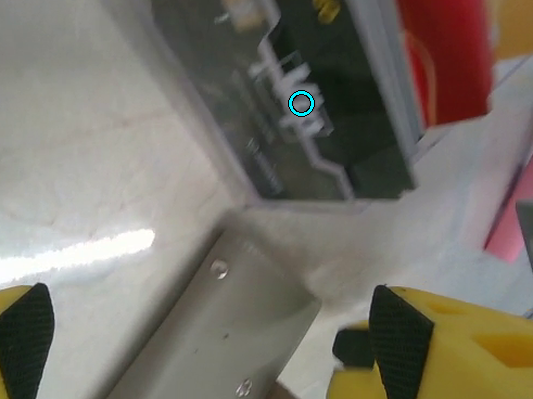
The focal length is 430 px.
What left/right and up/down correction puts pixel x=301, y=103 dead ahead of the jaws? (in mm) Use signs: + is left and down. -27, -28
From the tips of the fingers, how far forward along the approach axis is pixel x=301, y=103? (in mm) 52
